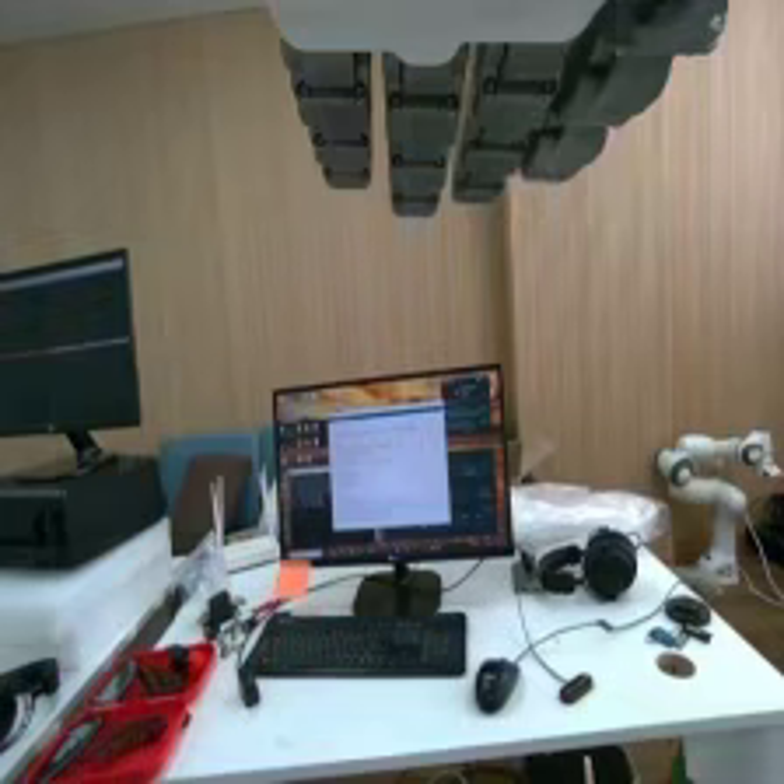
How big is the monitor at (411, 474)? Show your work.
Real size ~ 51.4 cm
Edges: (281, 483), (504, 469)
Size in pixels = sqrt((504 - 281)**2 + (483 - 469)**2) = 223 px
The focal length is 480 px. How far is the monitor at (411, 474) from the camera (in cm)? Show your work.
Distance from the camera = focal length * real size / size in pixels = 480 * 51.4 / 223 = 110.6 cm
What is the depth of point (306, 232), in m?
2.663
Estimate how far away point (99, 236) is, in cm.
267.2
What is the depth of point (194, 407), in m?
2.700
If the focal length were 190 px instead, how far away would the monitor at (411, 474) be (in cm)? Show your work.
Distance from the camera = focal length * real size / size in pixels = 190 * 51.4 / 223 = 43.8 cm
